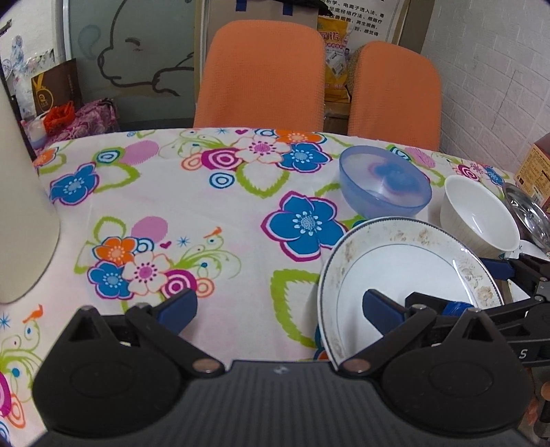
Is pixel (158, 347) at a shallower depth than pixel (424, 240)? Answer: yes
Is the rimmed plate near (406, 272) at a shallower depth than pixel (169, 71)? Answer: yes
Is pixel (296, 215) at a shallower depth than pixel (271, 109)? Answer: yes
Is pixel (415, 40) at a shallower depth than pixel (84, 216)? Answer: no
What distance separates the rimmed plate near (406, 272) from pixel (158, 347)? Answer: About 199 millimeters, straight-line.
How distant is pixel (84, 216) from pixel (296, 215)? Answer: About 219 millimeters apart.
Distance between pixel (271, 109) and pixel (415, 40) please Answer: Roughly 945 millimeters.
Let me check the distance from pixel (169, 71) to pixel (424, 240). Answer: Estimated: 1334 millimeters.
